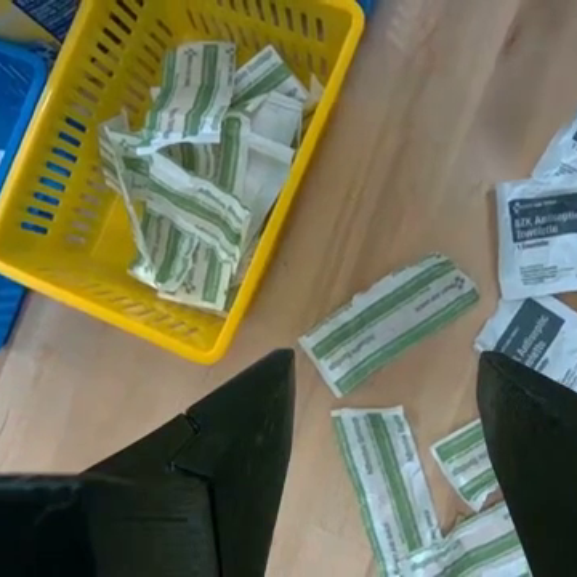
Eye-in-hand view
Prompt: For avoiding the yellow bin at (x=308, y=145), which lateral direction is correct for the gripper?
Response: Right

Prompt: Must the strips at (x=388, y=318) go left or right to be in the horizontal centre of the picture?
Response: Left

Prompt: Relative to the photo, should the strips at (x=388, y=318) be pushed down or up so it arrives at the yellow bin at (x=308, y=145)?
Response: Up

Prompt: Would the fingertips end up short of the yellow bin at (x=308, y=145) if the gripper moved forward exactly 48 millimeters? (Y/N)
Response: Y

